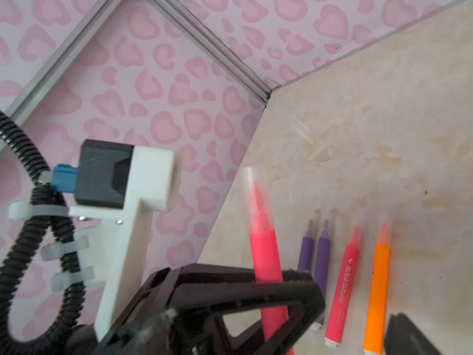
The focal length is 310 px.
If you ran np.fliplr on the photo, which side would the purple pen at pixel (324, 243) appear on, right or left? left
A curtain is raised over the photo from its bottom edge. Which of the purple pen at pixel (324, 243) or the orange pen at pixel (373, 344) gets covered first? the orange pen
Where would you grab the orange pen at pixel (373, 344), its left or right side, to pull it out toward the nearest side edge of the image? right
